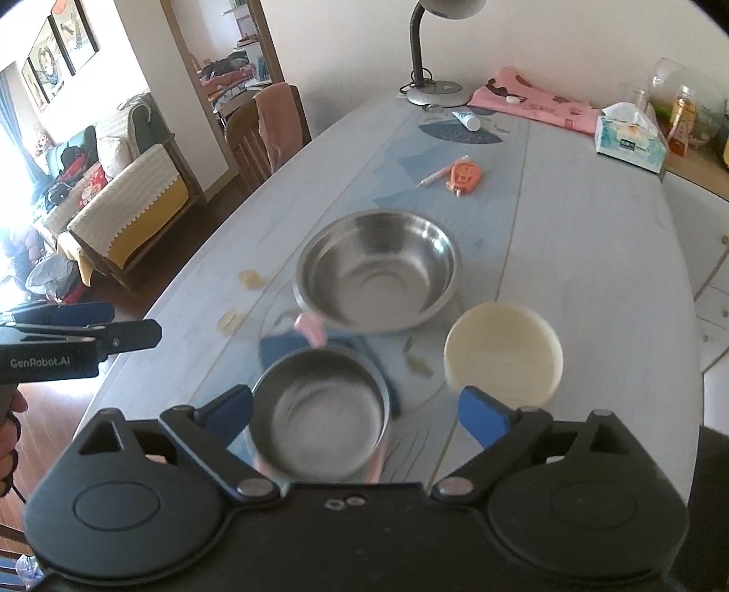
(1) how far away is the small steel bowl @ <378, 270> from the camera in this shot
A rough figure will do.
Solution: about 45 cm
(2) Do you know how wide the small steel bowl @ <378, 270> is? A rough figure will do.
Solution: about 19 cm
